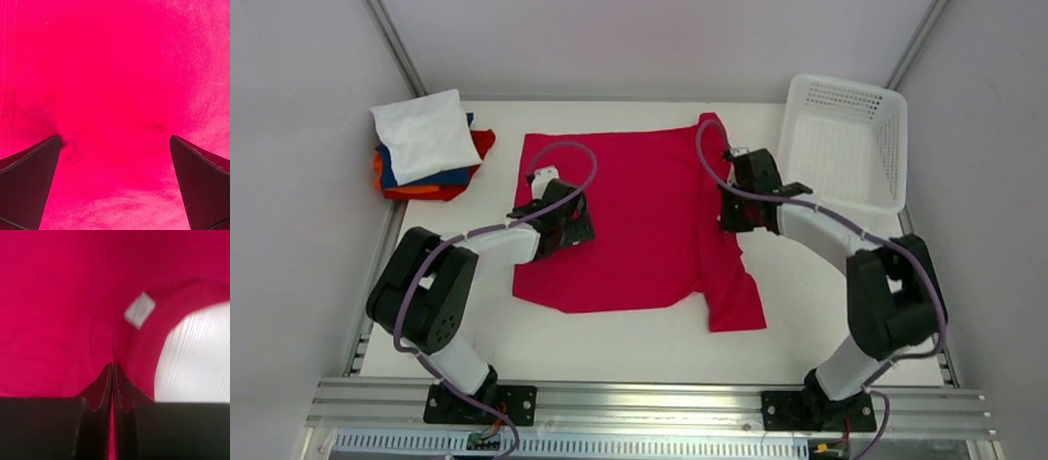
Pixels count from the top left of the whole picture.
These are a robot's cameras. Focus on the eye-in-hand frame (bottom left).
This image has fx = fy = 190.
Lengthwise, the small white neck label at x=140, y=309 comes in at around 3.0 centimetres.
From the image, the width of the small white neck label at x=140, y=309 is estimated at 1.9 centimetres.
